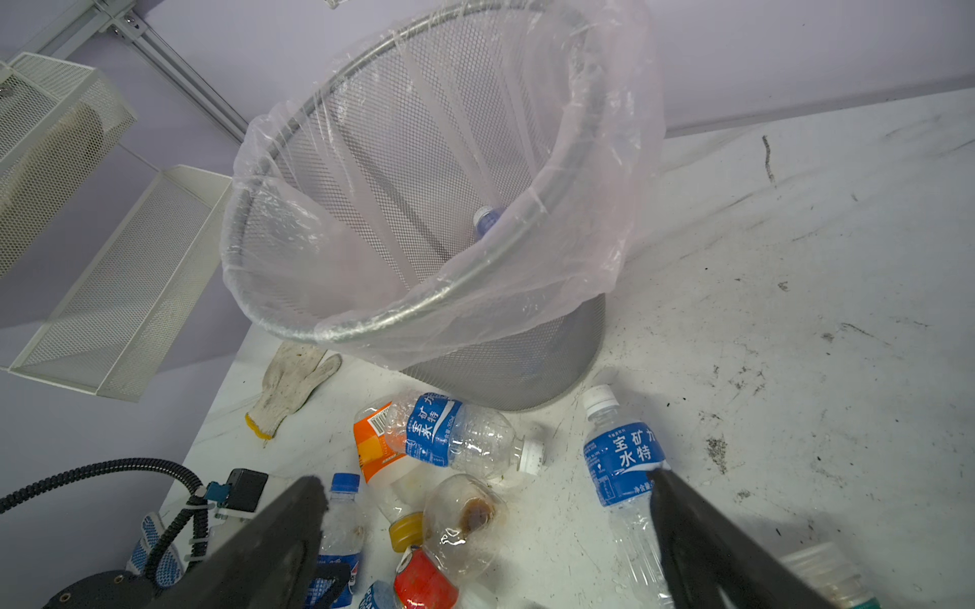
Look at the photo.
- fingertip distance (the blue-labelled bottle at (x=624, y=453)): 23.0 cm
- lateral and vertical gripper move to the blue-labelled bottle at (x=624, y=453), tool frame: right 11.9 cm and down 14.6 cm
